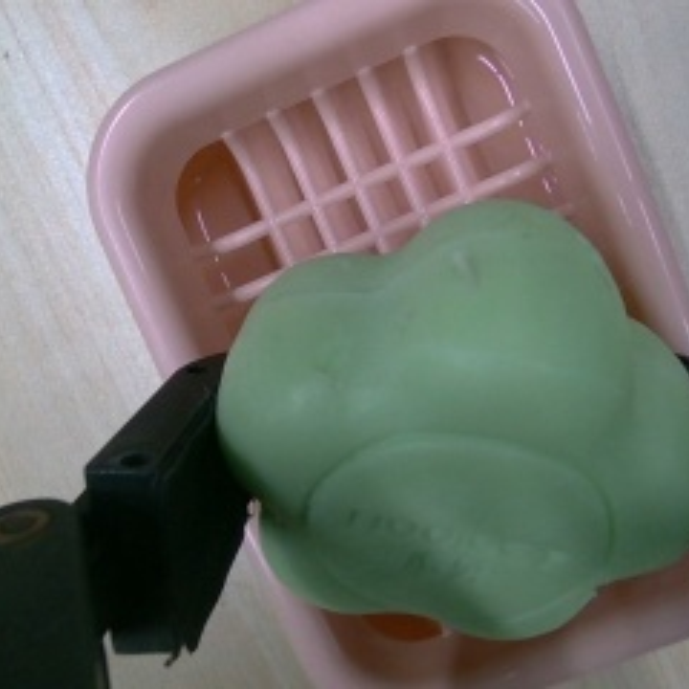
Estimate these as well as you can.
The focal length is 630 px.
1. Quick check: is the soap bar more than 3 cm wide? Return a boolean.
true
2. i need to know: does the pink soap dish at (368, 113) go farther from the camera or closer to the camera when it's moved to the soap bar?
closer
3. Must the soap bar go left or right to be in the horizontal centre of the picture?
left
